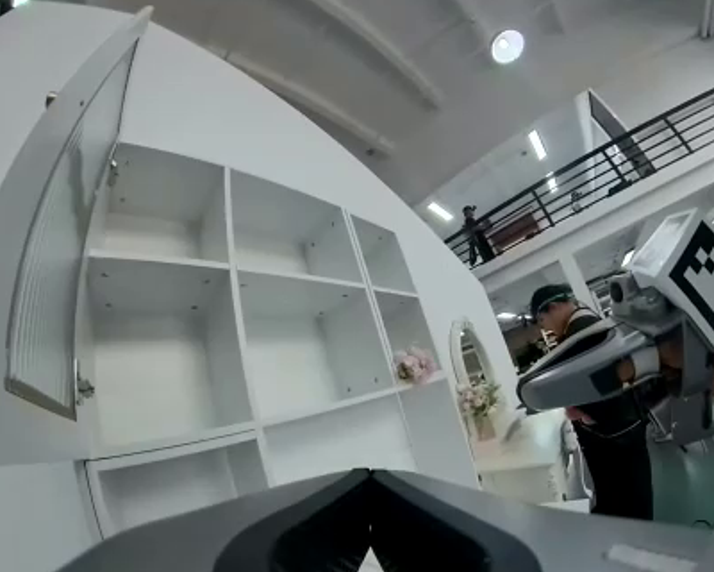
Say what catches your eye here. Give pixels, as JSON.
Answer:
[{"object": "door", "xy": [59, 231]}]

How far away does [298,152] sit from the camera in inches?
54.94

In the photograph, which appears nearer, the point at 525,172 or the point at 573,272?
the point at 573,272

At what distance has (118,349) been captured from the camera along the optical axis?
0.476 metres

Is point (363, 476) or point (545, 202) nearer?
point (363, 476)

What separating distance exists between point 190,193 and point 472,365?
67.46 inches

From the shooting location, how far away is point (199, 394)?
0.544 metres

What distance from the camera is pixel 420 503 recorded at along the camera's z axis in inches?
2.55

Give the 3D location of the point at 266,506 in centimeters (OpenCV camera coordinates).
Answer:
(-2.9, 6.7, 6.3)

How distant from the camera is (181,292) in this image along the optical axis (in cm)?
53.3

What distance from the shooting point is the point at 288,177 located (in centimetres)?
121.7

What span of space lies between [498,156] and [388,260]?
5.046 meters

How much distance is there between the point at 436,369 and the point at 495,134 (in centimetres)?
505.0

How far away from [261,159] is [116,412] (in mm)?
1091

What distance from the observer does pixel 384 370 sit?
0.715 metres

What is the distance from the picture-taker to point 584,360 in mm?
150

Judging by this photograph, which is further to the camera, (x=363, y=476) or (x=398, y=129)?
(x=398, y=129)

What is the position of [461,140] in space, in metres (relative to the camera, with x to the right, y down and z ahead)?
(1.824, -2.680, 4.558)
